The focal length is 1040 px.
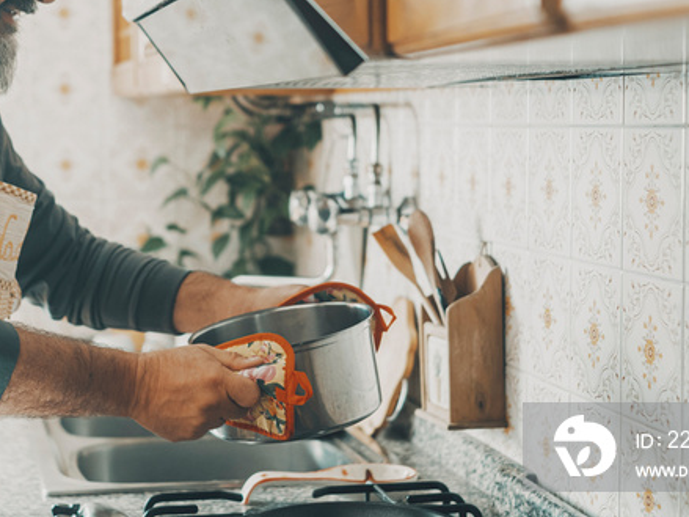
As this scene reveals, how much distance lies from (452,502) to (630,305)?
355 millimetres

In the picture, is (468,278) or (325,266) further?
(325,266)

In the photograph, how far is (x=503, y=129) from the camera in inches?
60.2

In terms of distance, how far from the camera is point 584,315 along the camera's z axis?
133 centimetres

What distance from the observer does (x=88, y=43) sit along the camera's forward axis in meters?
2.65

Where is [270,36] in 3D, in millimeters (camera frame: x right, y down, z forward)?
(-76, -228, 1058)

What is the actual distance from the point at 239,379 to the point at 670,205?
504mm

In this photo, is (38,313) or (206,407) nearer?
(206,407)

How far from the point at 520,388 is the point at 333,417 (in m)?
0.41

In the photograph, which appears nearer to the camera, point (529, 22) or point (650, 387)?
point (529, 22)

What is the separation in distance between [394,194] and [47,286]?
694 millimetres

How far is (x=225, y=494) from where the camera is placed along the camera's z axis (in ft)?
4.76

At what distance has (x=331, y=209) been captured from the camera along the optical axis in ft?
6.54

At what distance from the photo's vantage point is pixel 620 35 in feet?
2.40

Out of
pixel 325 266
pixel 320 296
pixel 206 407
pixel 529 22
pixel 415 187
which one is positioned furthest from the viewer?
pixel 325 266

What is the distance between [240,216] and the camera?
2701 millimetres

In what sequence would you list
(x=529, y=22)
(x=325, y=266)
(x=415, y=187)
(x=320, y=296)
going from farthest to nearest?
(x=325, y=266), (x=415, y=187), (x=320, y=296), (x=529, y=22)

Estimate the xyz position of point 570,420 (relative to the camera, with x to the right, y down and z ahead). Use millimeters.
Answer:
(288, 206, 1361)

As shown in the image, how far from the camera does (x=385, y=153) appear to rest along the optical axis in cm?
203

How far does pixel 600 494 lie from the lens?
4.27 feet

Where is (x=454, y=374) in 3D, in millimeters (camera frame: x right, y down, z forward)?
(156, 165, 1506)

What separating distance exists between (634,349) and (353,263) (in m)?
1.05

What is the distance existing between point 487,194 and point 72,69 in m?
1.45
